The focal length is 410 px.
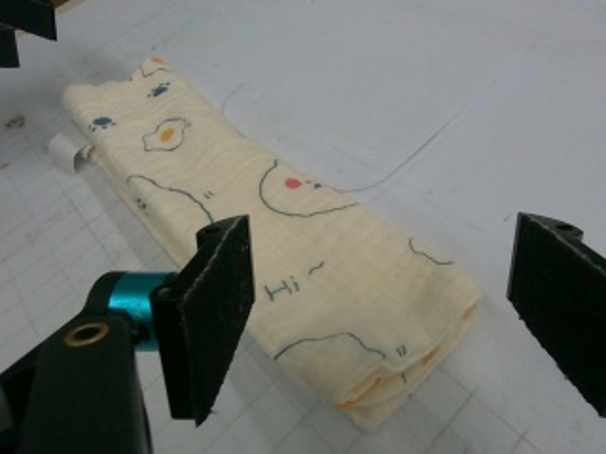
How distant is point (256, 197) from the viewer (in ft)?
0.64

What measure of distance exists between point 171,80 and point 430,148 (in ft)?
0.59

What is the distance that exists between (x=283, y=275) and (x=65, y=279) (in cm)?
13.5

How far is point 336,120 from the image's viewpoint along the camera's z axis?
0.803 feet

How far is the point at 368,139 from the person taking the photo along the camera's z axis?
0.23 metres

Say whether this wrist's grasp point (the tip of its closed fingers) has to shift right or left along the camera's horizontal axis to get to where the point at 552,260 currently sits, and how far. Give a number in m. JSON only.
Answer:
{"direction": "right", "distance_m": 0.027}

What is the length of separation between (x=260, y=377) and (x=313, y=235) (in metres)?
0.06

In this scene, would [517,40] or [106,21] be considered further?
[106,21]

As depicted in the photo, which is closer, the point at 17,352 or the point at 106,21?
the point at 17,352

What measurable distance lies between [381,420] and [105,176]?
22.6cm

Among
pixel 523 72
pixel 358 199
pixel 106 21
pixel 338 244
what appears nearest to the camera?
pixel 338 244

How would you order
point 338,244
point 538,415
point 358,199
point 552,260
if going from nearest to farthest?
point 552,260 < point 538,415 < point 338,244 < point 358,199

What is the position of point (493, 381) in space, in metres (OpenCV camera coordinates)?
(0.067, 0.055, 0.140)

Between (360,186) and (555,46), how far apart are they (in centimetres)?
15.0

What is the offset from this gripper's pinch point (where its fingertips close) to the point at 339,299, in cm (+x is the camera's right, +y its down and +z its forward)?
(-0.5, 2.1, 4.2)

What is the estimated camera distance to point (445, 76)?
24.1 cm

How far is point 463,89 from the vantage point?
0.756 ft

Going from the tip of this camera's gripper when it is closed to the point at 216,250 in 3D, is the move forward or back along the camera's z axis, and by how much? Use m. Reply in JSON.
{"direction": "back", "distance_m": 0.027}

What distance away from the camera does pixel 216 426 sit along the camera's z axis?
0.525 feet

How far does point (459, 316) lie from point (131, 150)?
195mm

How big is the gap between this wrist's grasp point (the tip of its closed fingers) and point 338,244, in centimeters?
5.8

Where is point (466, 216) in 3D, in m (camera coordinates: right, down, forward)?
(0.075, -0.005, 0.181)

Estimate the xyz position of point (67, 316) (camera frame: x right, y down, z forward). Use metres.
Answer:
(-0.116, 0.045, 0.214)

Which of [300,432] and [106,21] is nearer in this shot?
[300,432]

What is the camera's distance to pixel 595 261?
0.216 ft

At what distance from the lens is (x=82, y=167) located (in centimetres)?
28.8

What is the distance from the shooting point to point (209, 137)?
0.23 m
